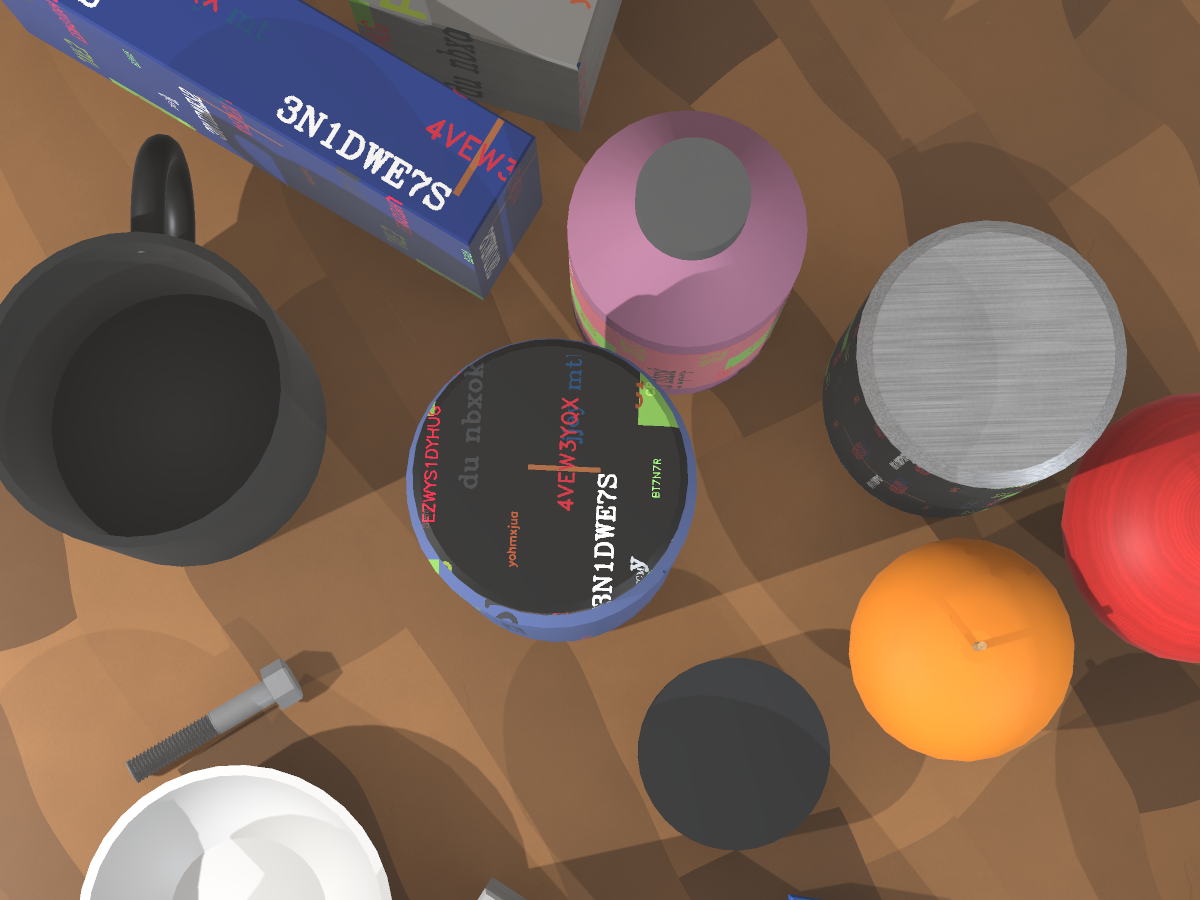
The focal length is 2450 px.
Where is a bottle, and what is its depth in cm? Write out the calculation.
Position in the image: (684, 247)
Edges: (573, 193), (786, 300)
Size in pixels = sqrt((786 - 573)^2 + (300 - 193)^2) = 238 px
Physical size ≈ 6.5 cm
Depth = focal length * physical size / size in pixels = 2450 * 6.5 / 238 = 66.9 cm
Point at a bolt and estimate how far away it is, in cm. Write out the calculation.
Position in the image: (221, 719)
Edges: (130, 773), (294, 676)
Size in pixels = sqrt((294 - 130)^2 + (773 - 676)^2) = 191 px
Physical size ≈ 5.9 cm
Depth = focal length * physical size / size in pixels = 2450 * 5.9 / 191 = 75.7 cm
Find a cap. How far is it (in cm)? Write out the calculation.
Position in the image: (734, 753)
Edges: (638, 754), (829, 754)
Size in pixels = 829 - 638 = 191 px
Physical size ≈ 5.8 cm
Depth = focal length * physical size / size in pixels = 2450 * 5.8 / 191 = 74.4 cm
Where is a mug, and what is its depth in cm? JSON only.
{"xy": [155, 389], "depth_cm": 77.1}
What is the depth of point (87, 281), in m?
0.722
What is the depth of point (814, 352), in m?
0.776
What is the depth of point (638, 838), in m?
0.760
